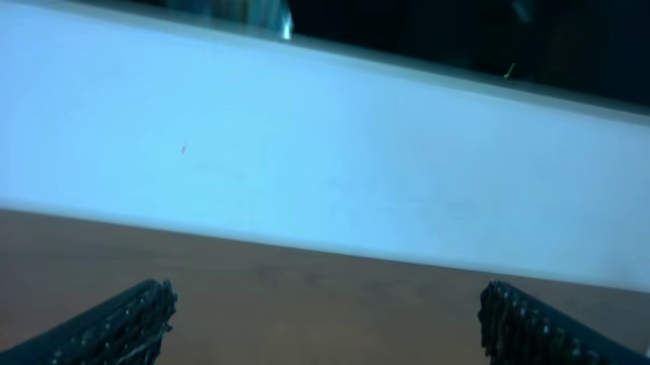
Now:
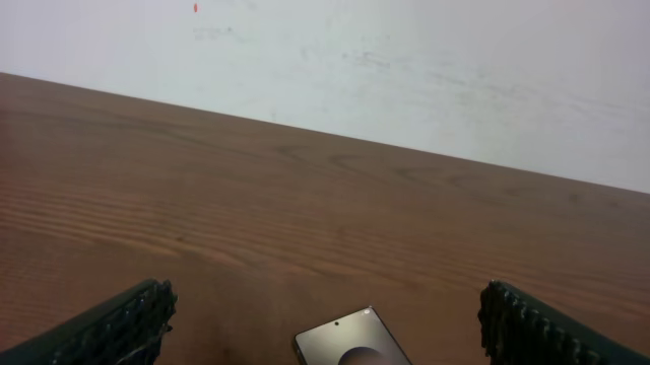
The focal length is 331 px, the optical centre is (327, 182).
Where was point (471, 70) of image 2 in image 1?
[432, 185]
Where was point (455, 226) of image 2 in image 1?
[425, 341]
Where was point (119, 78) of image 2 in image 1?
[116, 200]
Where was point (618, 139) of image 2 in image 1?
[569, 237]
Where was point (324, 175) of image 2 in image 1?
[303, 293]
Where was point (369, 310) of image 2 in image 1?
out of view
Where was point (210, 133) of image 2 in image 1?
[198, 252]
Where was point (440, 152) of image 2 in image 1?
[412, 255]
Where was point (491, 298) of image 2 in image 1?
on the gripper
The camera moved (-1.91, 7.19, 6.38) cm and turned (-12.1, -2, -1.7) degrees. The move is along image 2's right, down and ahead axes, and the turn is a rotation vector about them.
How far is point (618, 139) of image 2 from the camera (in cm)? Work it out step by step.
Same point in image 1: (569, 237)
Lens distortion: small
With the camera's turn undone = (569, 237) rotated by (12.1, 2, 1.7) degrees = (583, 174)
Shift in x = 583 − 618 = -35 px
Pixels from centre = 583 − 327 = 256 px
Depth = (focal length × move right − pixels from centre × move ahead) / shift = (331 × (-1.91) − 256 × 6.38) / (-35) = (-632.21 − 1633.28) / (-35) = -2265.49 / (-35) = 64.7 cm
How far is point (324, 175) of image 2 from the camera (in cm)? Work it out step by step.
Same point in image 1: (303, 293)
Lens distortion: small
With the camera's turn undone = (303, 293) rotated by (12.1, 2, 1.7) degrees = (313, 219)
Shift in y = 219 − 175 = 44 px
Pixels from centre = 219 − 182 = 37 px
Depth = (focal length × move down − pixels from centre × move ahead) / shift = (331 × 7.19 − 37 × 6.38) / 44 = (2379.89 − 236.06) / 44 = 2143.83 / 44 = 48.7 cm
